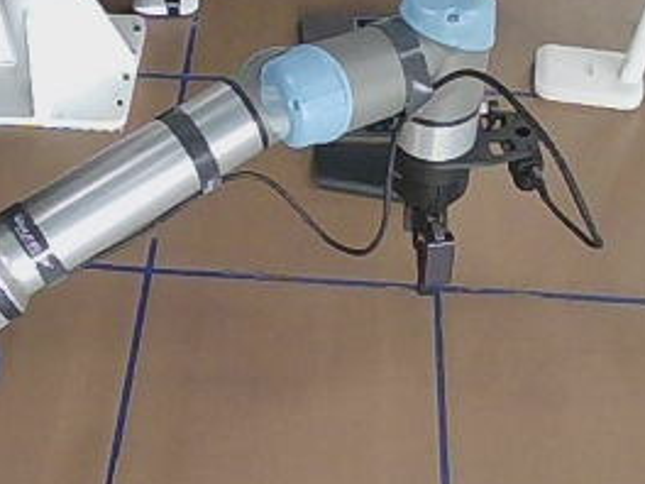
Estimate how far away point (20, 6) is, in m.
1.326
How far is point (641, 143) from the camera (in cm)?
140.2
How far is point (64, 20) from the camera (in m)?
1.352
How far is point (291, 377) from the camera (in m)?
1.159
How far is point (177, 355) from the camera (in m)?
1.179
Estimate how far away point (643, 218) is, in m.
1.310
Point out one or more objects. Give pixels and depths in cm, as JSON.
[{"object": "white desk lamp", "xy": [558, 72], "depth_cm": 145.8}]
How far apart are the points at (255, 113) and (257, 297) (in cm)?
45.2
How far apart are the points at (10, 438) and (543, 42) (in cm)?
108.2
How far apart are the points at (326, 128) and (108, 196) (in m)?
0.203
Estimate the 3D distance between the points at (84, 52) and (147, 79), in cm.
13.7
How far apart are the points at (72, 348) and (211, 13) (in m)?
0.707
